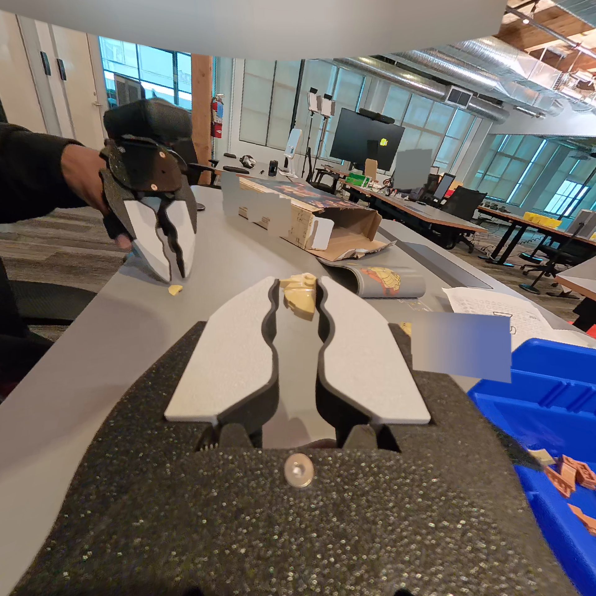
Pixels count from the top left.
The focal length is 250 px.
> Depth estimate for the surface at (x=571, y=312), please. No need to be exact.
299 centimetres
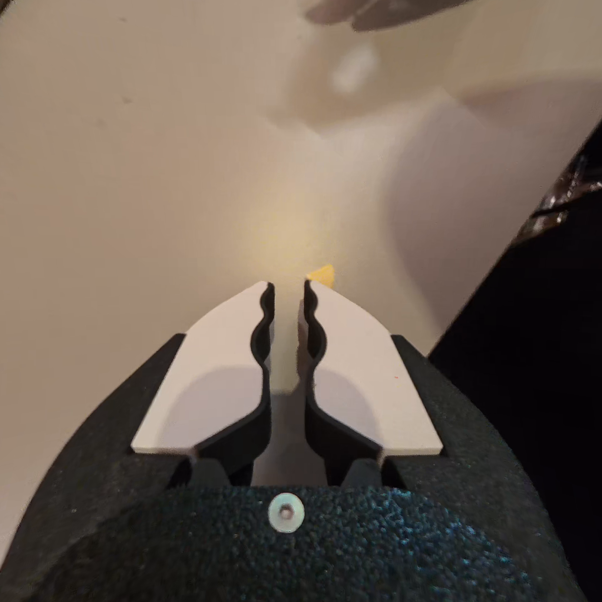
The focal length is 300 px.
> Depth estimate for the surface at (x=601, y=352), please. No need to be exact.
15 centimetres
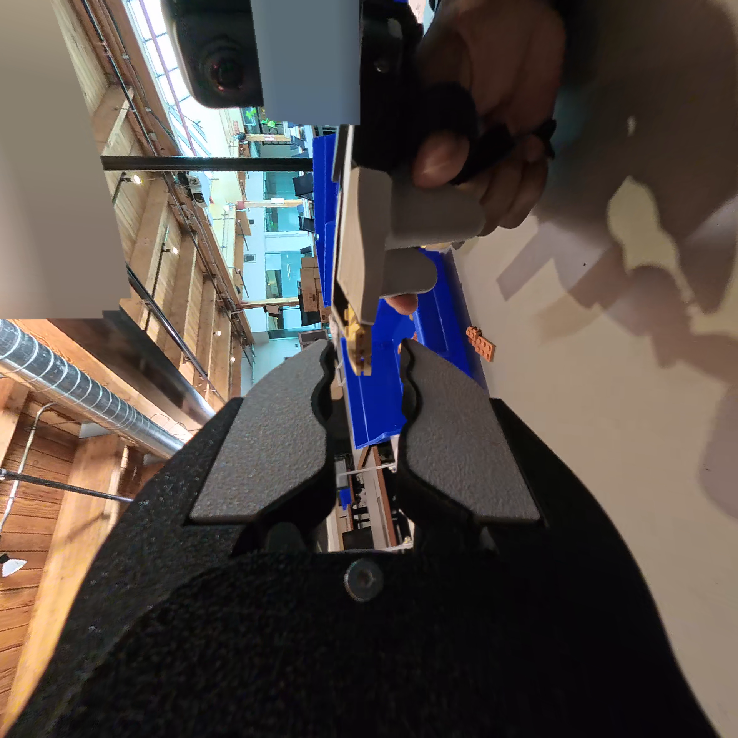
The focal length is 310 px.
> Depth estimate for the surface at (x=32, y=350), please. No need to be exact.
184 centimetres
